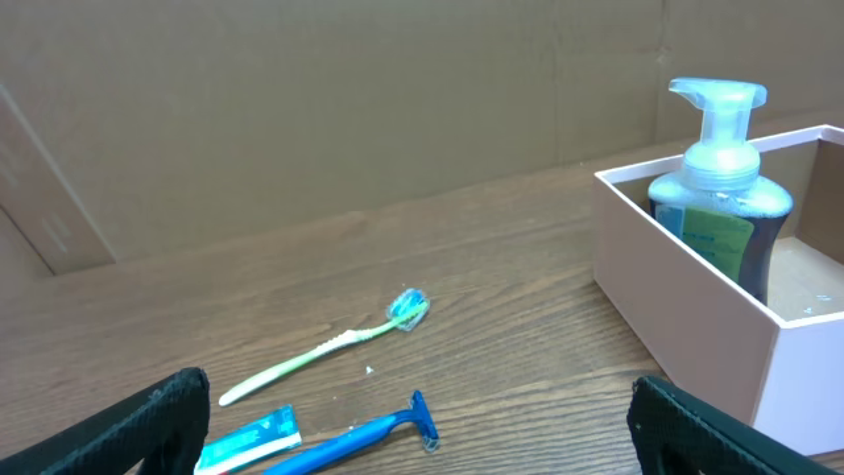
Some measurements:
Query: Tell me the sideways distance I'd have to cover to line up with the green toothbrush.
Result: Left 1.3 centimetres
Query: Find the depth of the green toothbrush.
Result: 38.6 centimetres
